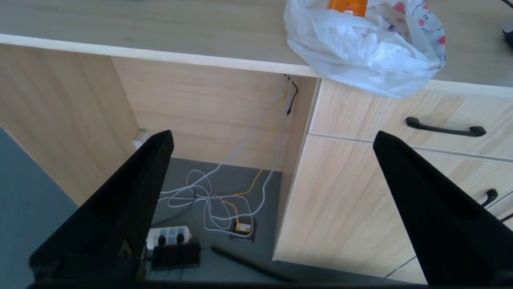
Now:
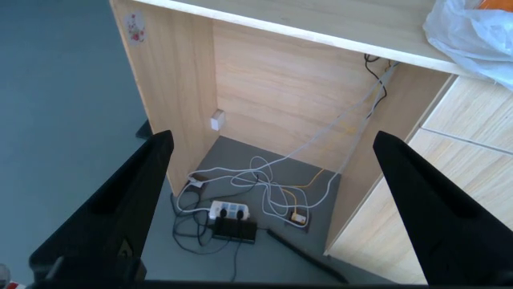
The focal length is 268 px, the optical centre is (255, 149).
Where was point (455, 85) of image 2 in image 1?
[322, 88]
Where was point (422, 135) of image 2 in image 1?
[312, 140]
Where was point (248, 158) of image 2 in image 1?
[185, 174]
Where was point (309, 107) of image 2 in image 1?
[231, 112]
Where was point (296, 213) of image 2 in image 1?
[239, 222]
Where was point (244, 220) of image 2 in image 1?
[184, 243]
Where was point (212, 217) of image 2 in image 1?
[149, 247]
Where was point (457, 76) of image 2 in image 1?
[321, 79]
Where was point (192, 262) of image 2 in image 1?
out of view
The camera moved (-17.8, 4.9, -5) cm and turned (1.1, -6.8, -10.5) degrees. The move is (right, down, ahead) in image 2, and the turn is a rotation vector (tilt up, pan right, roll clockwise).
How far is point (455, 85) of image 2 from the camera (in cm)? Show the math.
Same point in image 1: (322, 88)
Lens distortion: small
With the camera's turn undone = (322, 88) rotated by (-1.1, 6.8, 10.5) degrees = (367, 108)
Disparity in x = 367 − 455 = -88 px
Pixels from centre = 367 − 255 = 112 px
Depth = (focal length × move right − pixels from centre × move ahead) ÷ disparity = (268 × (-17.8) − 112 × (-5)) ÷ (-88) = (-4770.4 − (-560)) ÷ (-88) = -4210.4 ÷ (-88) = 47.8 cm
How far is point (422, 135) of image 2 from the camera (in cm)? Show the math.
Same point in image 1: (312, 140)
Lens distortion: small
With the camera's turn undone = (312, 140) rotated by (-1.1, 6.8, 10.5) degrees = (346, 159)
Disparity in x = 346 − 422 = -76 px
Pixels from centre = 346 − 255 = 91 px
Depth = (focal length × move right − pixels from centre × move ahead) ÷ disparity = (268 × (-17.8) − 91 × (-5)) ÷ (-76) = (-4770.4 − (-455)) ÷ (-76) = -4315.4 ÷ (-76) = 56.8 cm
